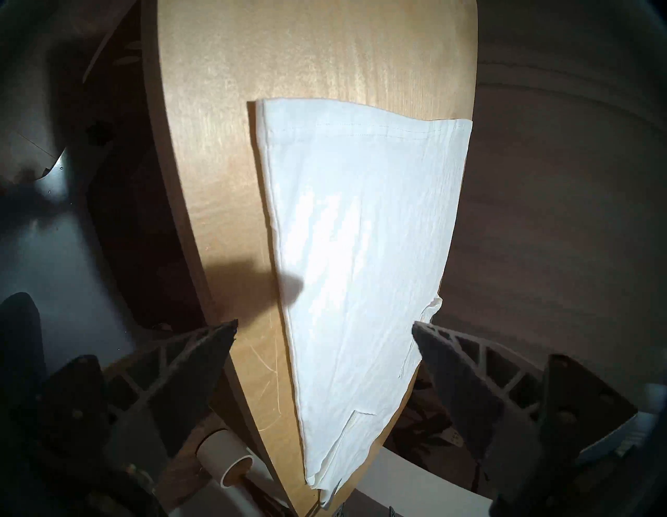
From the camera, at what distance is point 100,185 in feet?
1.589

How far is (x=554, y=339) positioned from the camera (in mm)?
976

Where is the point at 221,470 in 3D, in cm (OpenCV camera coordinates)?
(-47.9, 95.2, 96.7)

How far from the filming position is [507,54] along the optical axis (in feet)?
2.322

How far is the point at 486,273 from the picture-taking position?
42.19 inches

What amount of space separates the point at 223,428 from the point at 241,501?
0.524 meters

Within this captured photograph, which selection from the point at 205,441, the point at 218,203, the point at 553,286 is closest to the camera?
the point at 218,203

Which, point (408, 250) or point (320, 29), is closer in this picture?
point (320, 29)

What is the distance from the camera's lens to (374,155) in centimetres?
19.5

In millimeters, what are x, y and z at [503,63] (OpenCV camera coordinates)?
(619, -686, 734)

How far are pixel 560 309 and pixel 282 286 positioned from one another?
128.3 cm

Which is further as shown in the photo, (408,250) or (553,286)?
(553,286)

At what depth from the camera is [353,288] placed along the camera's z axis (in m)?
0.230

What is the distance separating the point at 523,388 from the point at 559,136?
1.104 metres

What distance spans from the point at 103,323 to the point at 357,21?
2.712ft

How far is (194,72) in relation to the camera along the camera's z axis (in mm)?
80

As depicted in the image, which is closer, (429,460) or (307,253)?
(307,253)

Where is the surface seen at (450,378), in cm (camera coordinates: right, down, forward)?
(4.1, 4.1, 8.1)

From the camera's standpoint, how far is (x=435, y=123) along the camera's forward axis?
0.288m

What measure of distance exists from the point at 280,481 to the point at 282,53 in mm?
356

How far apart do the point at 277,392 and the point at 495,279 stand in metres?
1.167

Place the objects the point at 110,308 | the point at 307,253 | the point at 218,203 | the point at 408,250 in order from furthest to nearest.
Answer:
the point at 110,308
the point at 408,250
the point at 307,253
the point at 218,203

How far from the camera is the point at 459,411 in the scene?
7.5cm
